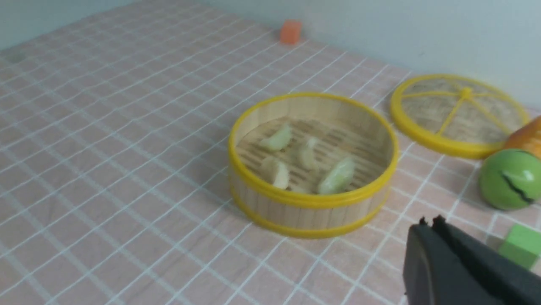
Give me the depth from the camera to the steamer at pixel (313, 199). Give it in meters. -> 0.413
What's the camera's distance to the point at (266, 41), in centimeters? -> 86.6
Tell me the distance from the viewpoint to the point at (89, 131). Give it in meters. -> 0.619
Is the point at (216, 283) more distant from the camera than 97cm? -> no
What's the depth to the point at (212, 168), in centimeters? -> 54.8
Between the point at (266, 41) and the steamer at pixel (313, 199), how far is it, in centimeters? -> 54.5
